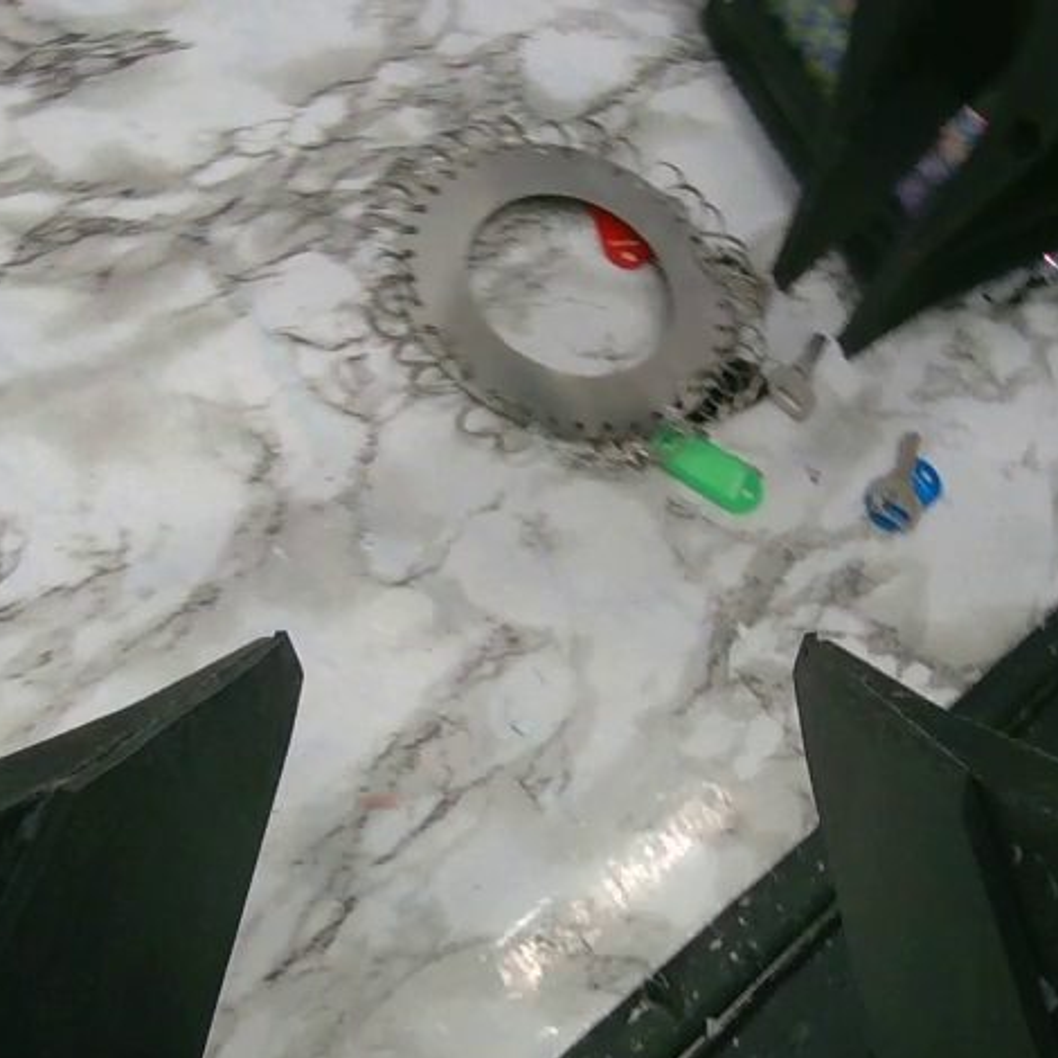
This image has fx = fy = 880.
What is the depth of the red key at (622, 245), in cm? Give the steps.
Real span ≈ 3.0 cm
Edge pixels: (592, 215), (642, 265)
Span in the image = √((642 - 592)² + (265 - 215)²) = 71 px
Depth = focal length × real span / span in the image = 880 × 3.0 / 71 = 37.2 cm
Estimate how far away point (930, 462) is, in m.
0.401
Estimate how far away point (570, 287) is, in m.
0.362
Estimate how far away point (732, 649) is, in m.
0.326
